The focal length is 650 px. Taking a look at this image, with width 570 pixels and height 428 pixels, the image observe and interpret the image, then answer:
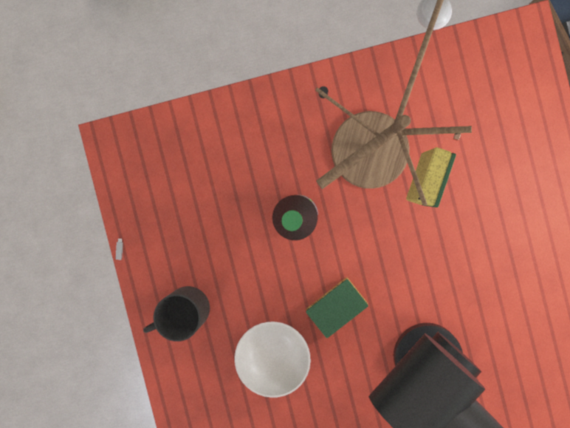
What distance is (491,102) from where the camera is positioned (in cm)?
123.8

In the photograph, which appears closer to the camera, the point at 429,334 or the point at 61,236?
the point at 429,334

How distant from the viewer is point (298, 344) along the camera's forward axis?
125.5cm

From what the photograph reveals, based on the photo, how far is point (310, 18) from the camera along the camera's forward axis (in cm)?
215.3

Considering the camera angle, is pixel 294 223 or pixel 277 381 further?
pixel 277 381

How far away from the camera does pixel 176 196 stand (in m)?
1.276

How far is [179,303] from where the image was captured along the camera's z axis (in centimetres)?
127.9

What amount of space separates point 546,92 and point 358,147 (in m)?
0.372

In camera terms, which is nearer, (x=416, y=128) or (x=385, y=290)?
(x=416, y=128)

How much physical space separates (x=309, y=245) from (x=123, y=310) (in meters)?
1.157

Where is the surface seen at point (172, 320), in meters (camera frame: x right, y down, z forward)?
(-0.222, 0.209, 1.281)

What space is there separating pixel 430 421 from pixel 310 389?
527 mm

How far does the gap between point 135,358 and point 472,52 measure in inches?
60.63

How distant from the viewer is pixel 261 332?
1.262 metres

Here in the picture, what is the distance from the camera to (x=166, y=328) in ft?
4.009

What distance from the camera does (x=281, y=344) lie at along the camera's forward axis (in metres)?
1.270

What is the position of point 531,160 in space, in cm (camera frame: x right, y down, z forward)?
(47.2, -10.3, 123.7)
